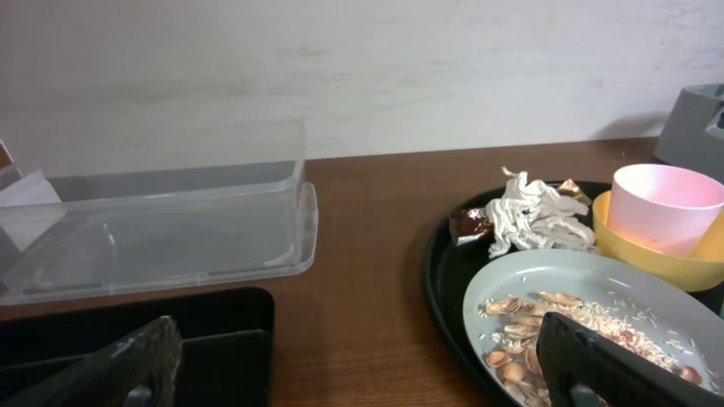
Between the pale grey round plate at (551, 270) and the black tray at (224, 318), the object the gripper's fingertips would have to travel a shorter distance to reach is the black tray.
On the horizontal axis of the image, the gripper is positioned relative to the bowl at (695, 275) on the left.
